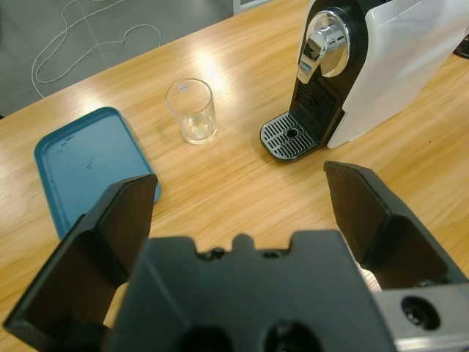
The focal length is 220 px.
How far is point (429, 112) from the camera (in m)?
0.399
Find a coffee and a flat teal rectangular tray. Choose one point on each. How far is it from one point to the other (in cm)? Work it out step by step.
Coffee: at (198, 132), depth ≈ 36.9 cm
Flat teal rectangular tray: at (89, 165), depth ≈ 38.7 cm
Offset across the image ≈ 20.7 cm
Depth offset = 38.7 - 36.9 = 1.8 cm
Total distance = √(offset across the image² + depth offset²) = √(20.7² + 1.8²) = 20.8 cm
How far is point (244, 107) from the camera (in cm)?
42.2
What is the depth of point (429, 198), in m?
0.340
